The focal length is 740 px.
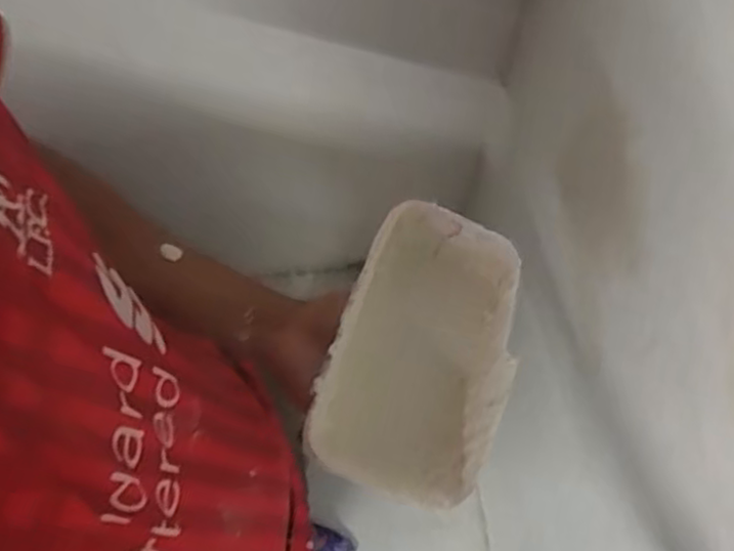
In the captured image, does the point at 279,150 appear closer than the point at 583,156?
No

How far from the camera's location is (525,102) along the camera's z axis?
3.278 ft

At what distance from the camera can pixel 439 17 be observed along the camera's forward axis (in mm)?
942

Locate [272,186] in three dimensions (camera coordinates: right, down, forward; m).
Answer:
(-0.151, -0.142, 1.182)

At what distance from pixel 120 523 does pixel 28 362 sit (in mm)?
100

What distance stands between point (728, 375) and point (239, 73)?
69.6 cm

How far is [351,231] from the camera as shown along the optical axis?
48.58 inches

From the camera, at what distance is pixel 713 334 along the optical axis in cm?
54.0

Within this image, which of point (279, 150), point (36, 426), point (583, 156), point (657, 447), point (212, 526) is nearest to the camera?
point (36, 426)

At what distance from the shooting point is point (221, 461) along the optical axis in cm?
45.6

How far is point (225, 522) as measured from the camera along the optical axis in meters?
0.449

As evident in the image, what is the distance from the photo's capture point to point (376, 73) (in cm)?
100.3

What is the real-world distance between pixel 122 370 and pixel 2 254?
0.099m

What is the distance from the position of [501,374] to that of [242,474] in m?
0.183

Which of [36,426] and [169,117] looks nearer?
[36,426]

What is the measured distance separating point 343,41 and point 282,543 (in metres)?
0.643

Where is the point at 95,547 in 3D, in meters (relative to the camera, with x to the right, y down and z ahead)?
(-0.116, 0.116, 0.316)

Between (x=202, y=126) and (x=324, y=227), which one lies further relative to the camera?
(x=324, y=227)

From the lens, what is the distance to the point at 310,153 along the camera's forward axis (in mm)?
1140

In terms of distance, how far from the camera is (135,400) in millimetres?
358

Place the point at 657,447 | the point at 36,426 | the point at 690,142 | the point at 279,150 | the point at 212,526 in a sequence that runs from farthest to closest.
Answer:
the point at 279,150 → the point at 657,447 → the point at 690,142 → the point at 212,526 → the point at 36,426

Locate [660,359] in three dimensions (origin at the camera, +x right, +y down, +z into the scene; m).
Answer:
(0.247, 0.071, 0.621)

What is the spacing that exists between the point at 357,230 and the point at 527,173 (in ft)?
0.998
